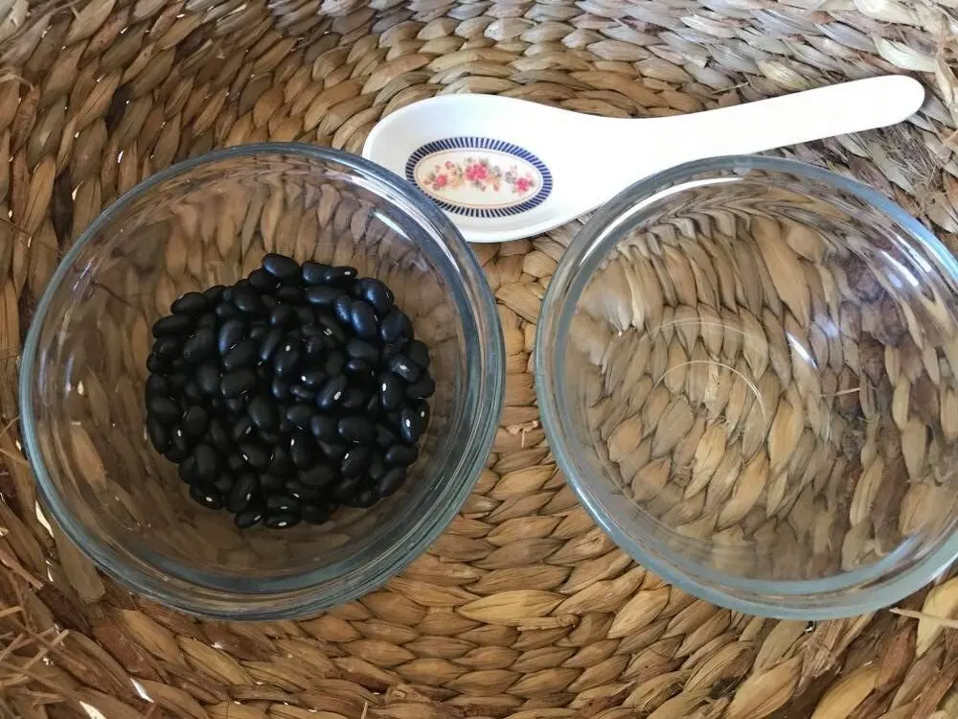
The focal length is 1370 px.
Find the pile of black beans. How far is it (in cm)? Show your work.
Position in the image: (289, 392)
Edge pixels: (148, 404), (433, 381)
Apparent span = √((433 − 148)² + (404 − 381)²) = 286 px
Actual span ≈ 6.4 cm
Depth = focal length × actual span / apparent span = 1370 × 6.4 / 286 = 30.7 cm
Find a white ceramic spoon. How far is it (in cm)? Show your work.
Position in the image: (593, 151)
Edge pixels: (363, 155), (919, 105)
Apparent span = √((919 − 363)² + (155 − 105)²) = 558 px
Actual span ≈ 13.9 cm
Depth = focal length × actual span / apparent span = 1370 × 13.9 / 558 = 34.1 cm
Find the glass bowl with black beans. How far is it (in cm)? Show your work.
Position in the image: (262, 382)
Edge pixels: (66, 531), (457, 236)
Apparent span = √((457 − 66)² + (531 − 236)²) = 490 px
Actual span ≈ 11.1 cm
Depth = focal length × actual span / apparent span = 1370 × 11.1 / 490 = 31.0 cm
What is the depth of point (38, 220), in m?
0.315
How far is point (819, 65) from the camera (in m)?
0.332
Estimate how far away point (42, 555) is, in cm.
30.3
